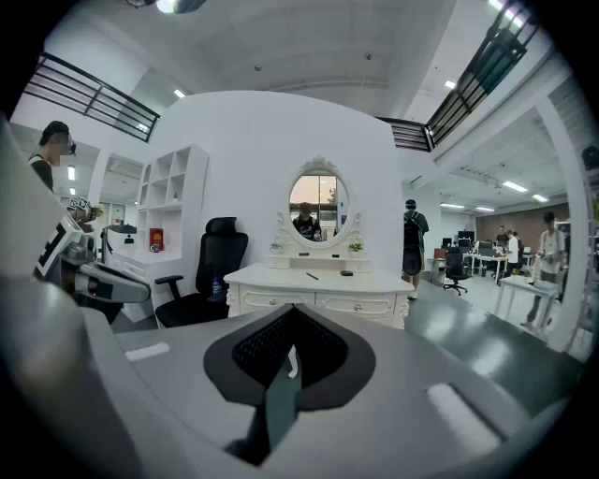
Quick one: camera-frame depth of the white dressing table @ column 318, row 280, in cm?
The range from the camera to the white dressing table @ column 318, row 280 is 72.8 centimetres.
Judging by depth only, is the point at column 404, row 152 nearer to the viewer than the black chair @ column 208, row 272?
Nope.
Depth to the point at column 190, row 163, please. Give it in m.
In camera coordinates, the point at column 190, row 163 has a depth of 1.145 metres.
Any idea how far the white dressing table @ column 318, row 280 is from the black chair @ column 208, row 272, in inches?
Taking depth into account, the white dressing table @ column 318, row 280 and the black chair @ column 208, row 272 are 38.8 inches apart.
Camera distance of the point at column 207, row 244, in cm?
Along the camera's viewing axis, the point at column 207, row 244 is 119.6 centimetres out.
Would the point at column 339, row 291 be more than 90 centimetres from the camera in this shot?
Nope.
